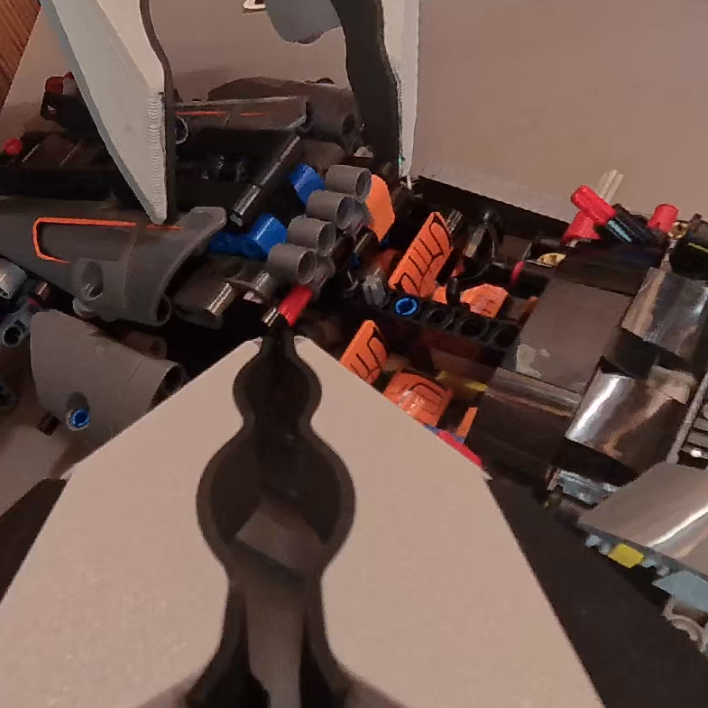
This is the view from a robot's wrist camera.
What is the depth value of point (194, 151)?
It's about 17.4 cm away.

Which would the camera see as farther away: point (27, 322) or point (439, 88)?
My answer is point (439, 88).

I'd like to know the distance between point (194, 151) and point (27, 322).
The distance is about 6.4 cm.

